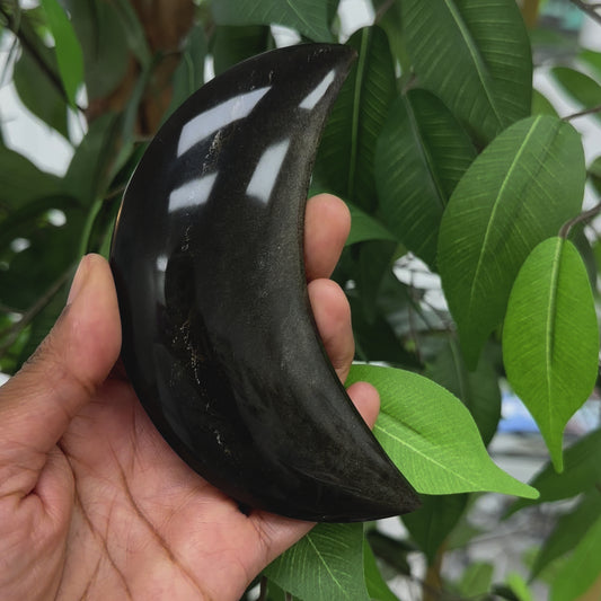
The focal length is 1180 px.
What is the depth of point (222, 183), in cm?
34.5
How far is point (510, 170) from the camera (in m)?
0.362
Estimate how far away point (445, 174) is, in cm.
39.6
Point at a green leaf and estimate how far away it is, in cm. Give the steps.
Location: (506, 220)
Endpoints: (466, 360), (554, 118)
Size in pixels = sqrt((554 - 466)^2 + (360 - 118)^2) = 258 px
Physical size ≈ 7.9 cm
Depth = focal length * physical size / size in pixels = 1180 * 7.9 / 258 = 36.1 cm
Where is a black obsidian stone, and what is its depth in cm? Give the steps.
Location: (242, 298)
Endpoints: (212, 81), (276, 511)
Size in pixels = sqrt((276 - 212)^2 + (511 - 81)^2) = 435 px
Physical size ≈ 12.8 cm
Depth = focal length * physical size / size in pixels = 1180 * 12.8 / 435 = 34.7 cm
